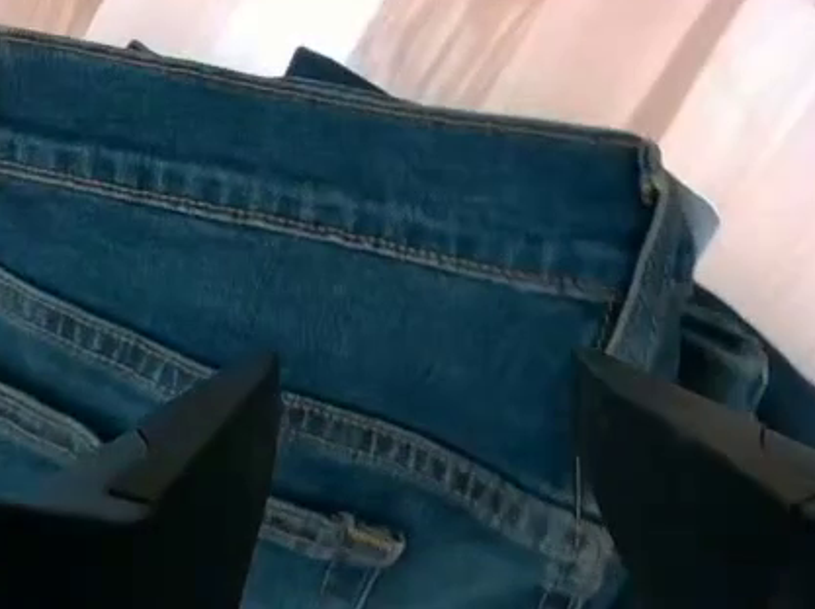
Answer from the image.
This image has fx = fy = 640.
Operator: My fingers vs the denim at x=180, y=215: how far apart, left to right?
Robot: left: 6.0cm
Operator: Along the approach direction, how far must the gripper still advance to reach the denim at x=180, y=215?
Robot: about 7.4cm
